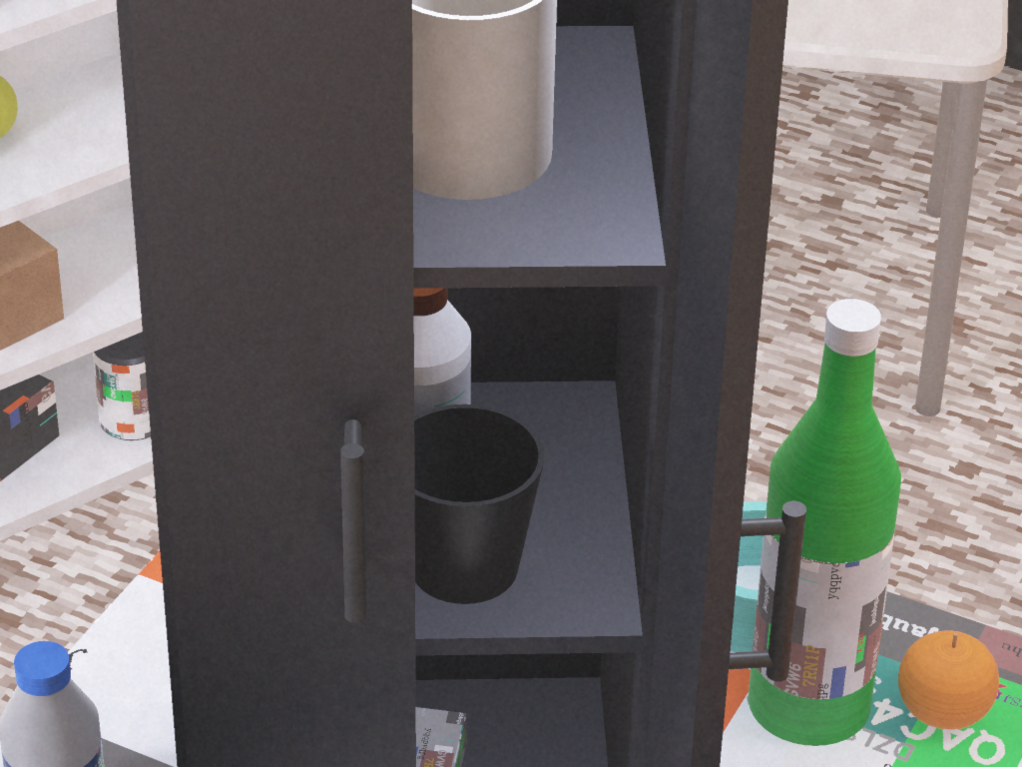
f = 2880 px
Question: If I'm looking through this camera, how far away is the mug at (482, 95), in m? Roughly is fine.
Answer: 1.3 m.

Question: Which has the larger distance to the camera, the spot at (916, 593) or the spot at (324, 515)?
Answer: The spot at (916, 593).

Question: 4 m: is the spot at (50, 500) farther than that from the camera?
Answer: No.

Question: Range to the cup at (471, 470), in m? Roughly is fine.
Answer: 1.5 m.

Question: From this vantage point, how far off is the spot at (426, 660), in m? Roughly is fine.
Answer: 1.8 m.

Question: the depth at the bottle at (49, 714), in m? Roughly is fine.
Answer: 1.6 m.

